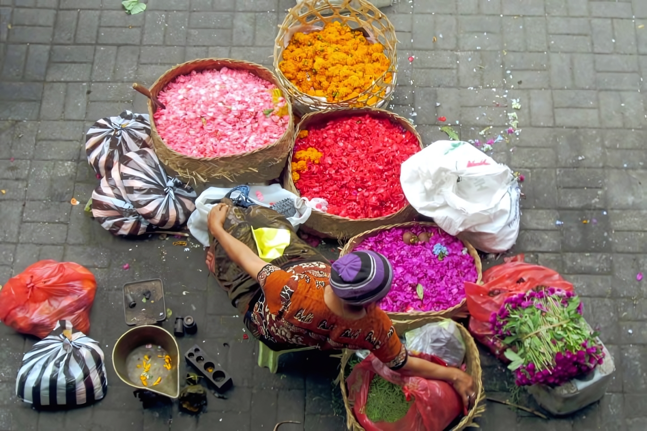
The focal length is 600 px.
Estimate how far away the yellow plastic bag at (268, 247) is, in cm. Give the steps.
Edges: (252, 234), (290, 234)
True span ≈ 22.3 cm
Apparent span = 290 - 252 = 38 px
Depth = focal length · true span / apparent span = 600 · 22.3 / 38 = 352.1 cm
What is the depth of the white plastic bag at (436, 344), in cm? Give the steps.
Edges: (405, 343), (464, 343)
True span ≈ 35.4 cm
Apparent span = 464 - 405 = 59 px
Depth = focal length · true span / apparent span = 600 · 35.4 / 59 = 360.0 cm
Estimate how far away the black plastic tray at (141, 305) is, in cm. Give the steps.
Edges: (144, 280), (144, 324)
True span ≈ 29.6 cm
Apparent span = 324 - 280 = 44 px
Depth = focal length · true span / apparent span = 600 · 29.6 / 44 = 403.6 cm
